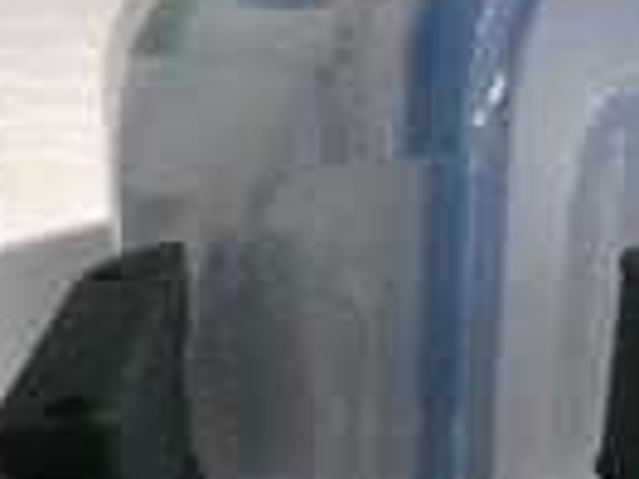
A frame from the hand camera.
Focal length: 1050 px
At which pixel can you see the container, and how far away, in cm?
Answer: x=520, y=336, 10 cm
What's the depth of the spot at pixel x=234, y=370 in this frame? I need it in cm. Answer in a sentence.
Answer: The spot at pixel x=234, y=370 lies at roughly 12 cm from the camera.
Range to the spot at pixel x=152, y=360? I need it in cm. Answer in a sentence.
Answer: The camera depth at the spot at pixel x=152, y=360 is 9 cm.
